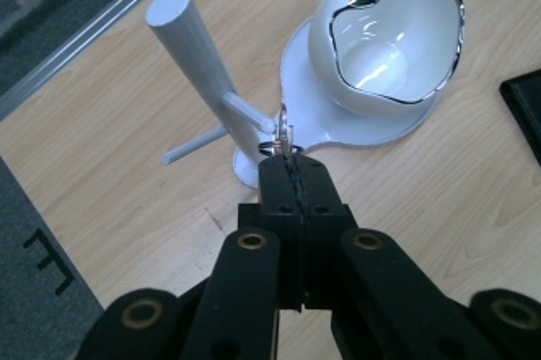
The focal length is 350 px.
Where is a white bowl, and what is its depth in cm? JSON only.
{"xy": [385, 35], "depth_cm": 36.9}
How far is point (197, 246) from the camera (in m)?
0.369
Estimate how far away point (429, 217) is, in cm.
34.6
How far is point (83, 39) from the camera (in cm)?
115.3
